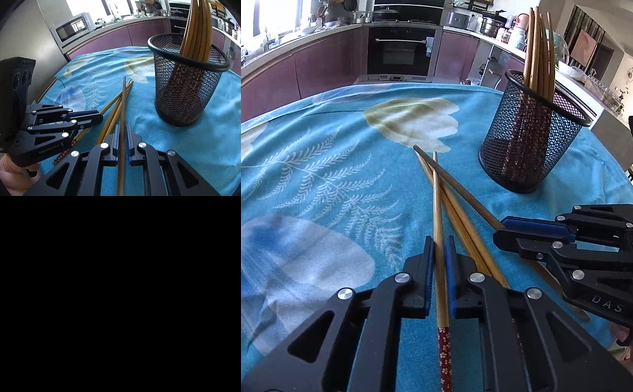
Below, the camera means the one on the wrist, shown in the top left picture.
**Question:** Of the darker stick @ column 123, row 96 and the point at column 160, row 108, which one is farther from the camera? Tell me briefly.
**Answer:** The darker stick @ column 123, row 96 is farther.

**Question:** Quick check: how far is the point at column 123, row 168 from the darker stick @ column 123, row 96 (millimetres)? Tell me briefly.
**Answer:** About 111 millimetres, straight-line.

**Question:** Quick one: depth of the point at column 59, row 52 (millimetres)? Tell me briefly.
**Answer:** About 469 millimetres from the camera.

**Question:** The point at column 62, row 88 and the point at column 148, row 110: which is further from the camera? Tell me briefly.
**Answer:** My answer is the point at column 62, row 88.

